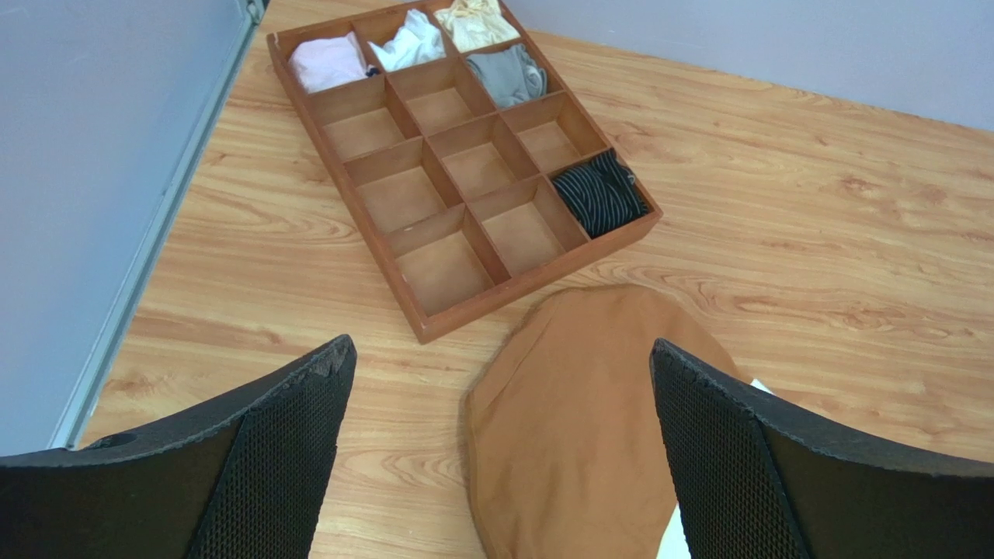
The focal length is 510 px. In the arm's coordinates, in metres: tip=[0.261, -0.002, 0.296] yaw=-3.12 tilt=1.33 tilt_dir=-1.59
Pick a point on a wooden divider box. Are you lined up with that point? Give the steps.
Wooden divider box: pixel (531, 284)
Spot straight below the gripper: (442, 462)
Error right in the image ≈ 0.070 m
Error up in the image ≈ 0.155 m
Image right, in the arm's axes = (cos(yaw), sin(yaw)) = (cos(-3.12), sin(-3.12)) = (-1.000, -0.022)
Image up, in the arm's axes = (-sin(yaw), cos(yaw)) = (0.022, -1.000)
Move = error right * image right + error up * image up = 0.070 * (-1.000, -0.022) + 0.155 * (0.022, -1.000) = (-0.067, -0.157) m
New position = tip + move = (0.261, -0.002) + (-0.067, -0.157) = (0.194, -0.159) m
Length of the move = sqrt((-0.067)^2 + (-0.157)^2) = 0.171 m
Lined up (within 0.02 m)? 0.171 >= 0.02, so no
